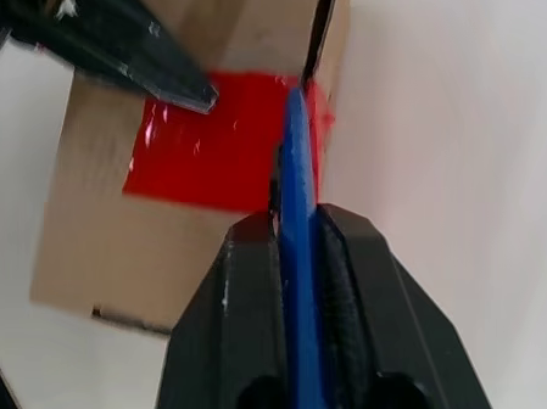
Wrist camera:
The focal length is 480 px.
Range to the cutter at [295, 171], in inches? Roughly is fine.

4

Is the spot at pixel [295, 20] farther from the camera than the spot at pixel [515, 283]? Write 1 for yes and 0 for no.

0

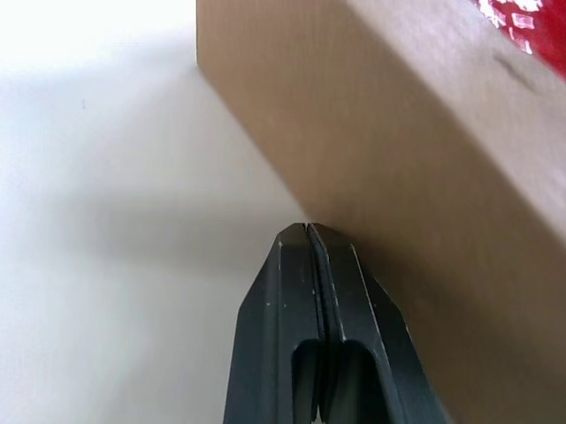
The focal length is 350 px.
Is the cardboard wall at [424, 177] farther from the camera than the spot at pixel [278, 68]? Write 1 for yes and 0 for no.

0

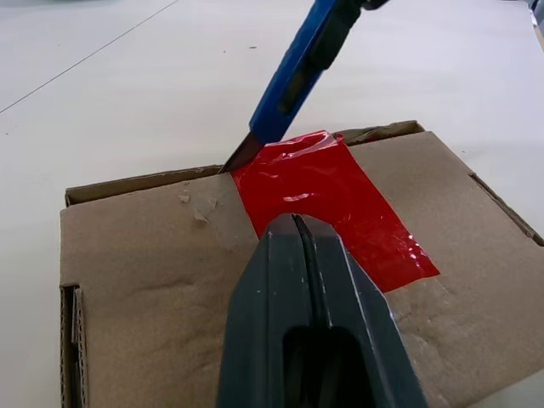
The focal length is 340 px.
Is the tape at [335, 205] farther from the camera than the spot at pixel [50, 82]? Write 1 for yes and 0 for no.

0

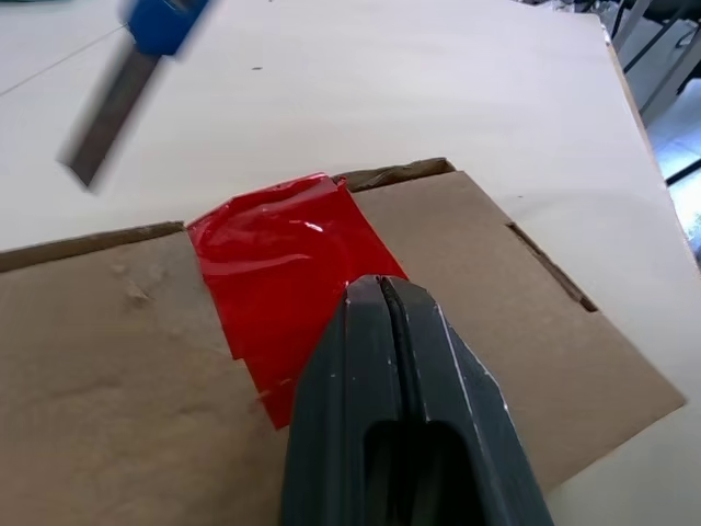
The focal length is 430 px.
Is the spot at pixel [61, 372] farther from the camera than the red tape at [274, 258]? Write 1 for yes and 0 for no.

0

